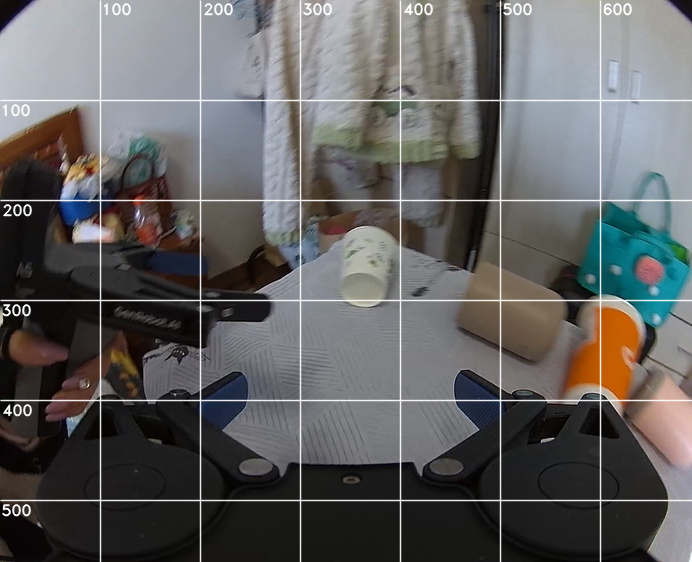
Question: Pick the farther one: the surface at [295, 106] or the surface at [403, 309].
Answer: the surface at [295, 106]

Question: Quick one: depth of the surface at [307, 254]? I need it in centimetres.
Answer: 127.1 cm

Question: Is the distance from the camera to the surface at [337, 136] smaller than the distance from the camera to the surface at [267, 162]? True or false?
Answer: true

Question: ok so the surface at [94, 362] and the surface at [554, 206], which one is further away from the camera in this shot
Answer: the surface at [554, 206]

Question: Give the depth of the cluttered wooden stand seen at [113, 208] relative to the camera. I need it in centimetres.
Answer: 87.0 cm

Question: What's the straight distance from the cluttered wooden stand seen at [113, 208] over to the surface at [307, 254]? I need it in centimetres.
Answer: 78.7 cm

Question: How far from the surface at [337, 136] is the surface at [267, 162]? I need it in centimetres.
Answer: 33.3 cm

